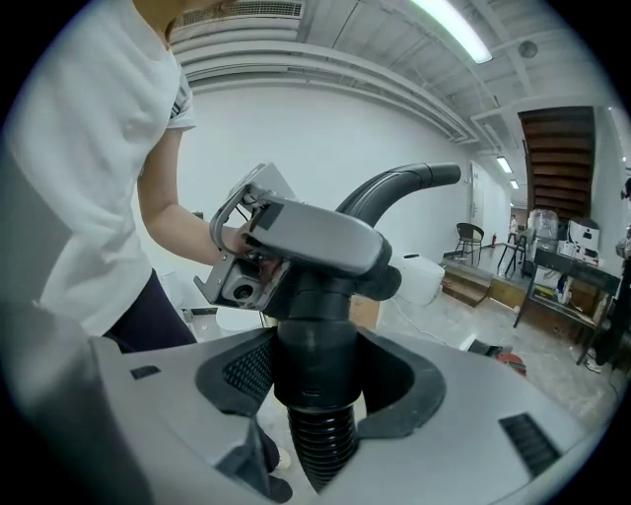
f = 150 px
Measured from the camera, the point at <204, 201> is 1.20 metres away.
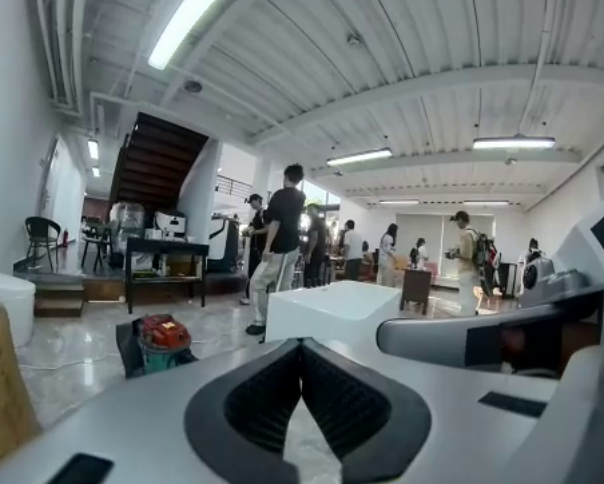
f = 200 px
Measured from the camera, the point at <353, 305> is 1.46 metres away.
